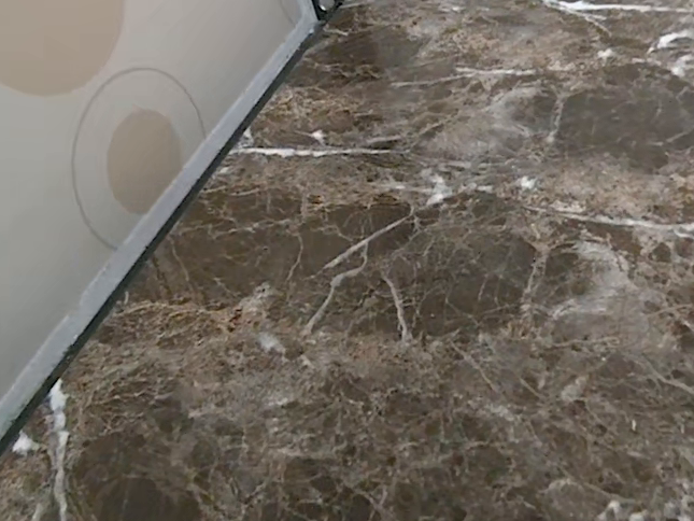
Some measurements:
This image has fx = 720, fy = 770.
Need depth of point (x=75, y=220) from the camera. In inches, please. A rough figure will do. 17
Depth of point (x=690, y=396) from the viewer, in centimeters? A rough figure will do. 24
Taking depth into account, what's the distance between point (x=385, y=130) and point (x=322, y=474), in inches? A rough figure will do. 7
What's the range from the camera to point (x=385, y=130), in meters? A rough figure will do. 0.39
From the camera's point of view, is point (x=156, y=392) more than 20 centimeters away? yes
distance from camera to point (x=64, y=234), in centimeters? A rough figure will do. 41
